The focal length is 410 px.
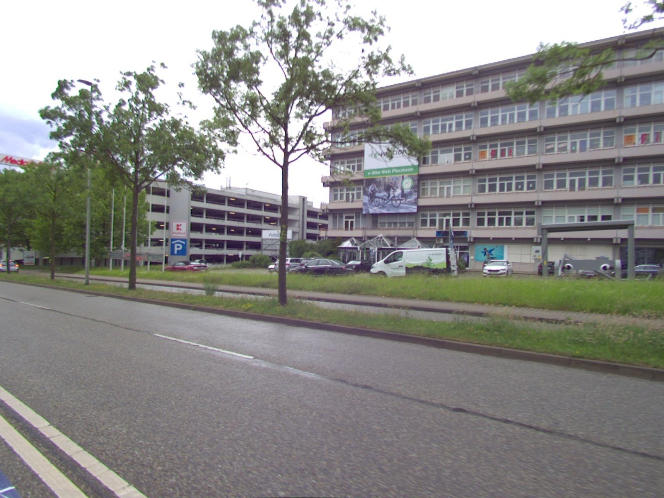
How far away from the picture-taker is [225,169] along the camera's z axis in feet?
64.9

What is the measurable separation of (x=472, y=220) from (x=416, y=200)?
7781 millimetres

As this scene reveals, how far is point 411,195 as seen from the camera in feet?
192

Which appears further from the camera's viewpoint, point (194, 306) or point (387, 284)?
point (387, 284)

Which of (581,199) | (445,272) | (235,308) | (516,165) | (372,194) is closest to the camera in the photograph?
(235,308)

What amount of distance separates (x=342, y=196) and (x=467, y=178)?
62.5 feet

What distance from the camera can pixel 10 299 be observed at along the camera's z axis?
15.7 m

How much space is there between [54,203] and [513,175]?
1948 inches

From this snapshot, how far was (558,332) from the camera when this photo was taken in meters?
7.92

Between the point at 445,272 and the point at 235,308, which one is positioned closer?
the point at 235,308

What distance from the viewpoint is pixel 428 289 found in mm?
18155

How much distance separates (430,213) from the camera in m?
58.5

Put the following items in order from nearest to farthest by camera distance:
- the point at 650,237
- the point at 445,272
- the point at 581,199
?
the point at 445,272, the point at 650,237, the point at 581,199

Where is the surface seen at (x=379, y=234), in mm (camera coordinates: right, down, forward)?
(6872, -2103, 60997)

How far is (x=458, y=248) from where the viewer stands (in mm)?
56604

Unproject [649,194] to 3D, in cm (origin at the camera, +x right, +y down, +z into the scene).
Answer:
(3287, -547, 4562)

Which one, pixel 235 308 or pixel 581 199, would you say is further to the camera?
pixel 581 199

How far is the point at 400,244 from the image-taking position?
198ft

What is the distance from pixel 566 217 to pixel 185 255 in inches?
2313

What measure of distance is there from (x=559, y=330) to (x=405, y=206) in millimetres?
51859

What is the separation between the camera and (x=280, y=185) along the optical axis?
39.1 feet

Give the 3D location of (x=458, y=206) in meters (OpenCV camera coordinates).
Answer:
(16.69, -5.44, 56.34)

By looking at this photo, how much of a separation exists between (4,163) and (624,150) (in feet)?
274
